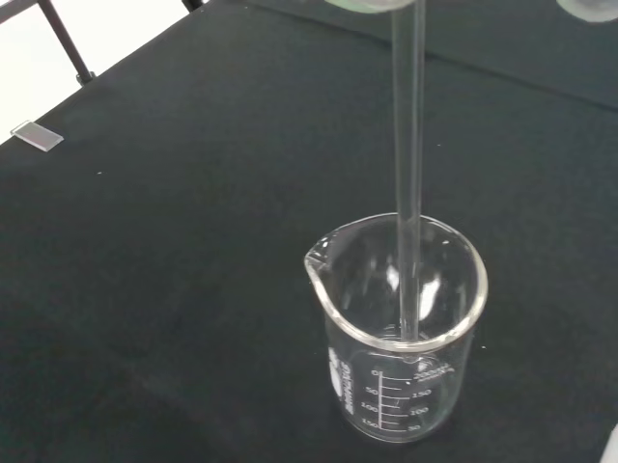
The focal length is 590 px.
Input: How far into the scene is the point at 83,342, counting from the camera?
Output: 33.8 cm
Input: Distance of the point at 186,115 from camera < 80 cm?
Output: Yes
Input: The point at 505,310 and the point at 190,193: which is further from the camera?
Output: The point at 190,193
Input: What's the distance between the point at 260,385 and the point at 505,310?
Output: 14.2 cm
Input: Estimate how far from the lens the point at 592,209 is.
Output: 37.4 cm
